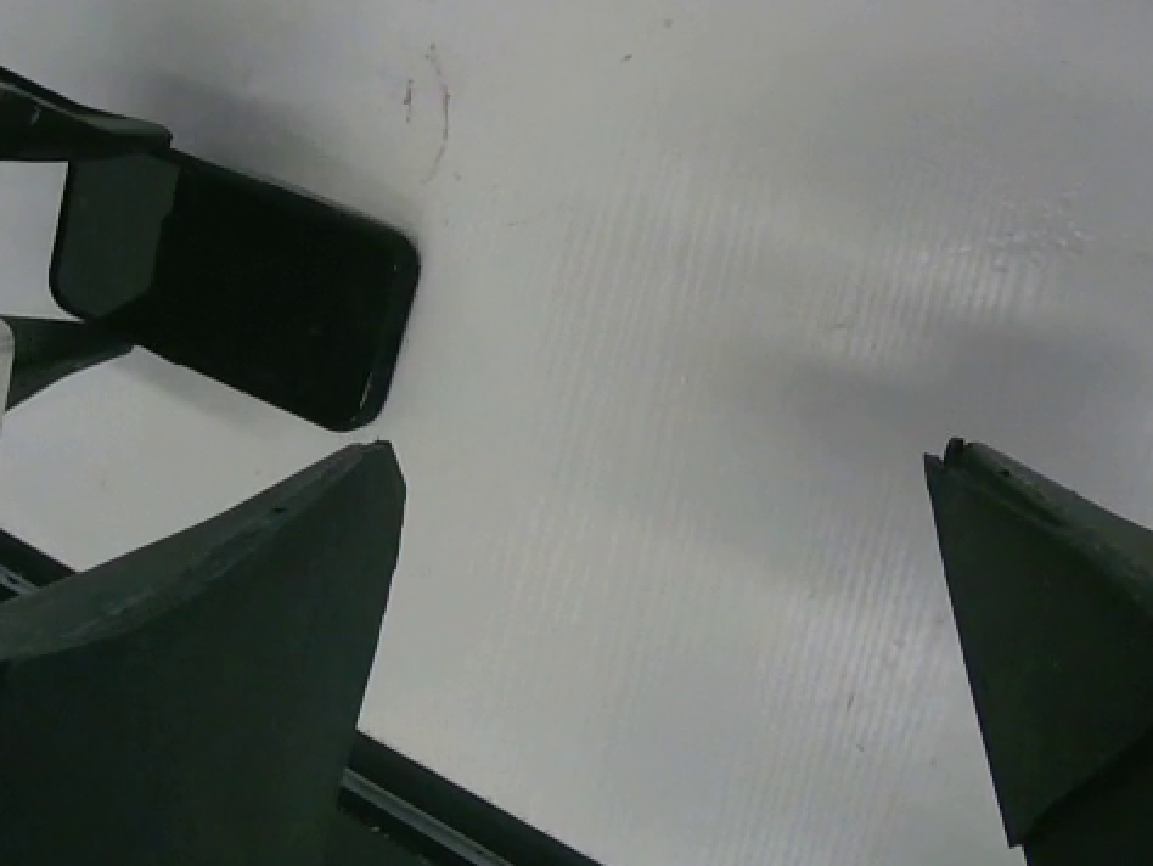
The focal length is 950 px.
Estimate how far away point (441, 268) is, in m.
0.329
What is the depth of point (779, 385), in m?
0.282
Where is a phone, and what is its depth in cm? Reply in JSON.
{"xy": [263, 288], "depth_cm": 34.4}
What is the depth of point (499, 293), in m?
0.320
